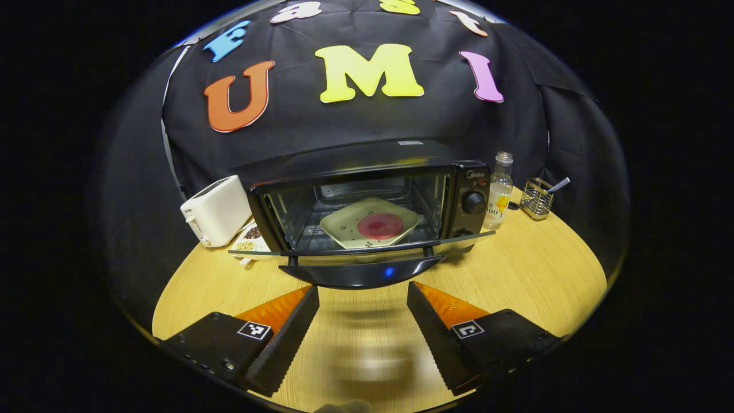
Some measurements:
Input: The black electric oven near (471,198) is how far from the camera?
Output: 19.9 cm
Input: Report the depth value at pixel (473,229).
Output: 23.0 cm
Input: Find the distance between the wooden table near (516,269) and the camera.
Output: 21.8 cm
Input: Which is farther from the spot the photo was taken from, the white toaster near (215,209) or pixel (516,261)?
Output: the white toaster near (215,209)
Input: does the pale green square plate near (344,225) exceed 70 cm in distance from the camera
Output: no
